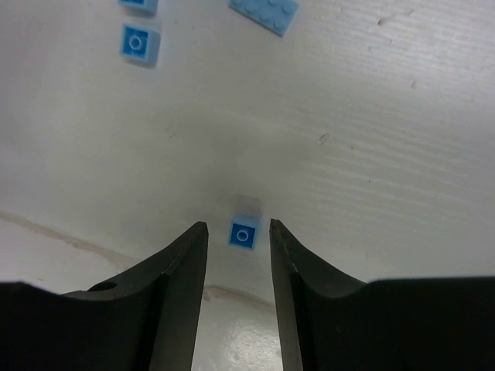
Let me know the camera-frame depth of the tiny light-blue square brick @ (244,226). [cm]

Approx. 17.4 centimeters.

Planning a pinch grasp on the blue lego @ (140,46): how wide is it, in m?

Approx. 0.019 meters.

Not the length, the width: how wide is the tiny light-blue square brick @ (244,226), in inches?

Approx. 0.6 inches.

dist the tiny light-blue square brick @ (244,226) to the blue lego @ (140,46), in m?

Approx. 0.110 meters.

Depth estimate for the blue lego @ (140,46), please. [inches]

Approx. 6.2 inches.

